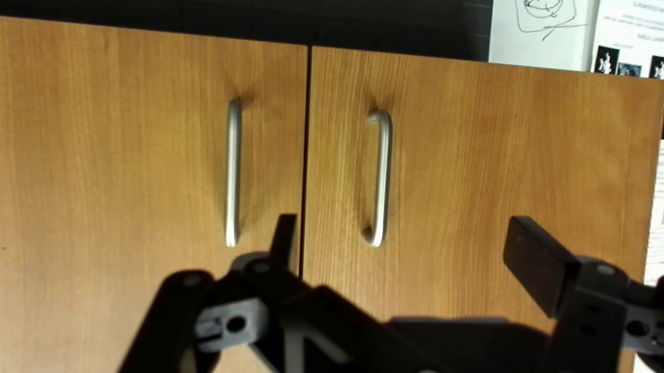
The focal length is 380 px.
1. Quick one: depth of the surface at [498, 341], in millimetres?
88 mm
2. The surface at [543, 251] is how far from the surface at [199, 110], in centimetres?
23.4 cm
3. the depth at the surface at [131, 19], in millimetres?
541 mm
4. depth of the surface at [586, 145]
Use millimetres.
343 mm
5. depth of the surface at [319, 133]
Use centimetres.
29.2 cm
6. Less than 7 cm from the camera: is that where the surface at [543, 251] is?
no
